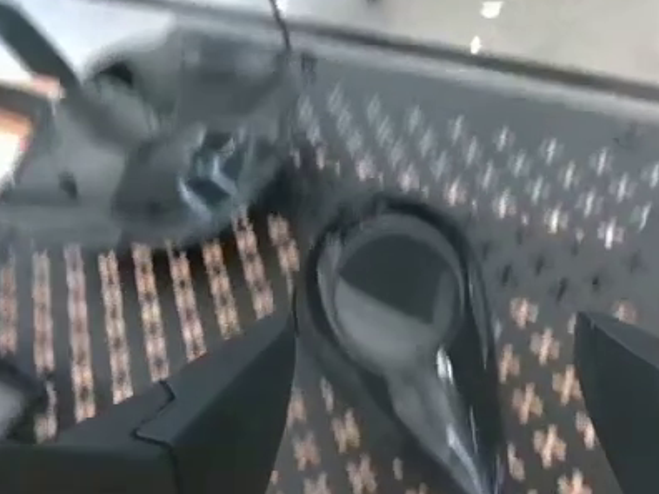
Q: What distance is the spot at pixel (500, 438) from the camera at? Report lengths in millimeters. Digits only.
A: 127
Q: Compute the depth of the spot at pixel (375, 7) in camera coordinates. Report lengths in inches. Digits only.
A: 68.9
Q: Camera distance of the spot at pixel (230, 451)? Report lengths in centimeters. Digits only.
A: 7.4
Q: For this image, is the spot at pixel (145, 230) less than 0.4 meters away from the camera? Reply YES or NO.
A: YES
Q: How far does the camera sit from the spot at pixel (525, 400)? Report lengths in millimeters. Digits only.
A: 131
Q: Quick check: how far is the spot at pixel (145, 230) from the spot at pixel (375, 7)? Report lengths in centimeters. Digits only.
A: 177.6
